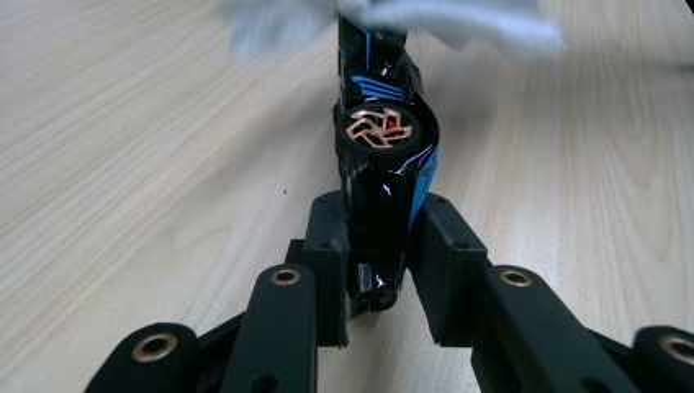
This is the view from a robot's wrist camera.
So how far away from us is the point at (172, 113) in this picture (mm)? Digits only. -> 203
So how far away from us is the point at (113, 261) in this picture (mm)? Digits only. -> 138
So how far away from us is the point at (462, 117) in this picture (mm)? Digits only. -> 203
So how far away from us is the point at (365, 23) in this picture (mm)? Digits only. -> 102
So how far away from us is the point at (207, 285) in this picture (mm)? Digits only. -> 132
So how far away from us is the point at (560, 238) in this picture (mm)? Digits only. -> 147
